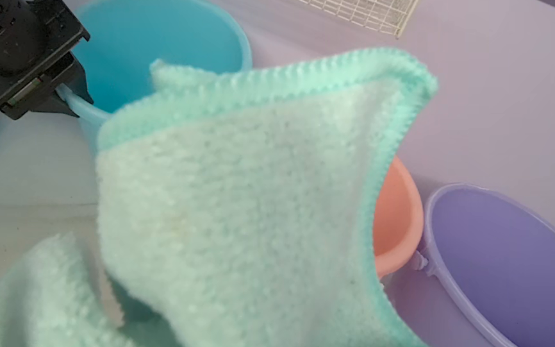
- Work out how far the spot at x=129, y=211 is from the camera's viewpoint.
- 68 millimeters
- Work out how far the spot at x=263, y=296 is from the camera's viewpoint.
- 69 millimeters
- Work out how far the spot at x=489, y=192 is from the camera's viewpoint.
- 520 millimeters
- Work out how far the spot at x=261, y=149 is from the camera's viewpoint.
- 69 millimeters
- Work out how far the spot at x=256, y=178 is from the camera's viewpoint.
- 69 millimeters
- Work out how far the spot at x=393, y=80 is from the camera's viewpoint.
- 87 millimeters
